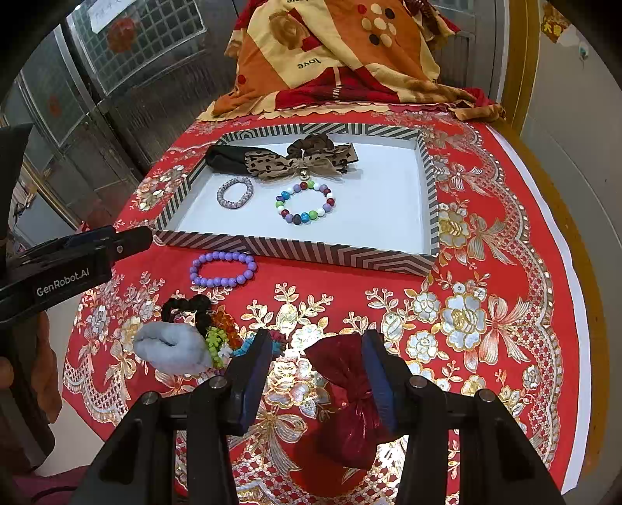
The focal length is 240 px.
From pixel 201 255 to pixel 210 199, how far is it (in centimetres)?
11.0

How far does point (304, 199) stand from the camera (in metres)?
0.28

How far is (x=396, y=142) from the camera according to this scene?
0.31 m

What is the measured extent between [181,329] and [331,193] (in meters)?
0.21

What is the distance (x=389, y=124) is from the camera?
361 millimetres

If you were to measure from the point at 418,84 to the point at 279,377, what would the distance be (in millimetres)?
599

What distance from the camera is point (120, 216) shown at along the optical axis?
13.69 inches

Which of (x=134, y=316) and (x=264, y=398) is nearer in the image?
(x=264, y=398)

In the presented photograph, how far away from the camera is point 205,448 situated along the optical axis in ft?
0.15

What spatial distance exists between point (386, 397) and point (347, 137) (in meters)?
0.36

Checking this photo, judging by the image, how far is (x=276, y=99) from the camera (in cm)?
43.6

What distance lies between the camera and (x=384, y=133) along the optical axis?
0.990 feet

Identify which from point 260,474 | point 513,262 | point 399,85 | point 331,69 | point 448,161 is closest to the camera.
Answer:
point 260,474

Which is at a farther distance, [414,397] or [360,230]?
[360,230]

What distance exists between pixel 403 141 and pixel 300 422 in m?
0.38

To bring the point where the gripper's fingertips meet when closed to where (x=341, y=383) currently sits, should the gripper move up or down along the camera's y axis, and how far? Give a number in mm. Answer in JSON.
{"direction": "down", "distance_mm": 47}

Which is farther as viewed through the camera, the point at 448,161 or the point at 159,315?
the point at 448,161

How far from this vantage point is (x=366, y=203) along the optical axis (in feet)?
0.87

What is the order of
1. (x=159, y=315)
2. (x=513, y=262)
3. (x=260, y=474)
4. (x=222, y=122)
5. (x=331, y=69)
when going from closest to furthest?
(x=260, y=474), (x=513, y=262), (x=159, y=315), (x=331, y=69), (x=222, y=122)

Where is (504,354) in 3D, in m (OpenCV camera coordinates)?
(0.177, 0.073, 0.161)

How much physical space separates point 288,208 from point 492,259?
245mm

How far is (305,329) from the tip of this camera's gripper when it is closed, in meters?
0.08

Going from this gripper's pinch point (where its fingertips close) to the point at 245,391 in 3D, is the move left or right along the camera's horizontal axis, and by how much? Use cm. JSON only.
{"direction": "left", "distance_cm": 2.5}

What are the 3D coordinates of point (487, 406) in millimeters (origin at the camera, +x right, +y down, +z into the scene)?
(60, 45, 58)

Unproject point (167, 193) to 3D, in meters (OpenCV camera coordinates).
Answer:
(-0.268, -0.151, 0.362)

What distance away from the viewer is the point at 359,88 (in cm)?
42.0

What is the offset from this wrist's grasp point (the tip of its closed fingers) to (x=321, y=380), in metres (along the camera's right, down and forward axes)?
(0.006, 0.050, 0.056)
